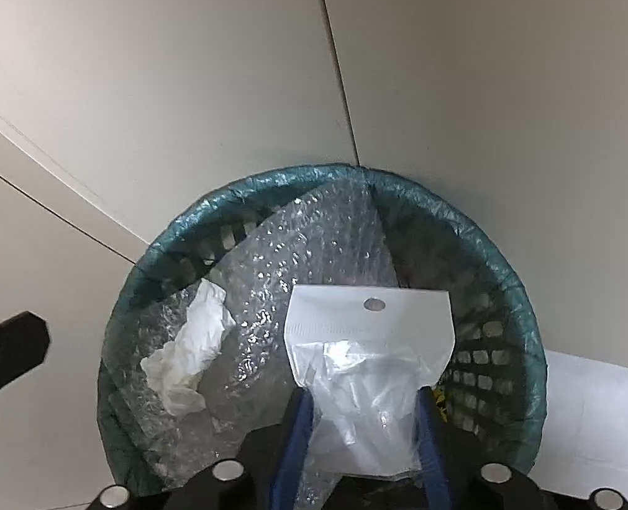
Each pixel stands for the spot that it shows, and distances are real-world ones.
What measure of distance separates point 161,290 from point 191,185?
13.9cm

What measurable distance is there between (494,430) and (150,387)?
221 millimetres

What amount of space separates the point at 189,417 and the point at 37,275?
0.399 meters

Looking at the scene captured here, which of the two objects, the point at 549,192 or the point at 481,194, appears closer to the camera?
the point at 549,192

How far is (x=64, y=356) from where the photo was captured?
0.502 meters

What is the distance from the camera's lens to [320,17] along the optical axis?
0.148 metres

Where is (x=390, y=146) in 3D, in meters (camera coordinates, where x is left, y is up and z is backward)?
(-0.044, 0.067, -0.222)

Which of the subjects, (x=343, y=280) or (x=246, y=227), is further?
(x=246, y=227)

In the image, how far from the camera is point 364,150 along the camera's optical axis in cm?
23.5

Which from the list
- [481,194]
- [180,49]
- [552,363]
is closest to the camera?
[180,49]

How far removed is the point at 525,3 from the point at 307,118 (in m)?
0.143

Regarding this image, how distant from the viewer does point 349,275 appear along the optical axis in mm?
254

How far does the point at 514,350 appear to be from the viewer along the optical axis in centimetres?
19.9

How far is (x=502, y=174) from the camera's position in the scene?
20.3 cm

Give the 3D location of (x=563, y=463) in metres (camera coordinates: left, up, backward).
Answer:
(-0.470, -0.391, -0.535)

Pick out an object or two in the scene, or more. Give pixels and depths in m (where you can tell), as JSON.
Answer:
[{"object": "clear plastic packet", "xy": [369, 373]}, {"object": "crumpled white tissue", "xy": [189, 348], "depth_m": 0.221}, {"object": "teal mesh waste bin", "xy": [531, 348]}]

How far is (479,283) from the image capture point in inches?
8.98

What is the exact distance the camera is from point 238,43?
0.576ft
